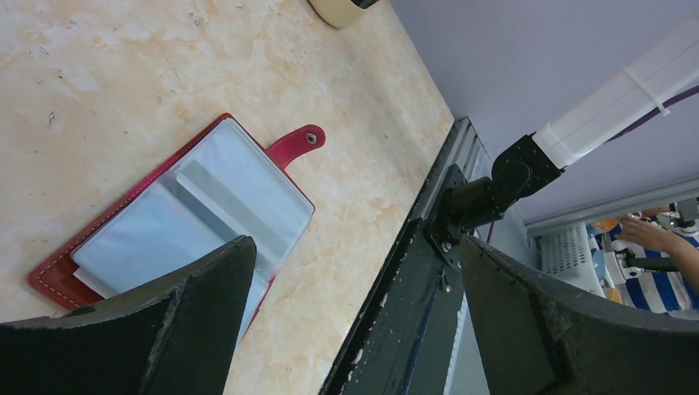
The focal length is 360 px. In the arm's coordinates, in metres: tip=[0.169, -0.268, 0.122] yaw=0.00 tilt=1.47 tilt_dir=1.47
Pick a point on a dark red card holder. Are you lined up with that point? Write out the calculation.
Dark red card holder: pixel (52, 279)
Going straight down, the gripper lands at: (221, 297)
Error right in the image ≈ -0.083 m
Error up in the image ≈ -0.011 m, after correcting for the viewing angle (in raw pixels, the point is above the landing spot)
Image right, in the arm's axes = (cos(yaw), sin(yaw)) = (cos(0.00), sin(0.00)) = (1.000, 0.000)
Image up, in the arm's axes = (-sin(yaw), cos(yaw)) = (0.000, 1.000)
Move = error right * image right + error up * image up = -0.083 * (1.000, 0.000) + (-0.011) * (0.000, 1.000) = (-0.083, -0.011) m
New position = tip + move = (0.169, -0.268) + (-0.083, -0.011) = (0.086, -0.279) m
Length of the move = sqrt((-0.083)^2 + (-0.011)^2) = 0.084 m
Lined up (within 0.02 m)? 0.084 >= 0.02, so no
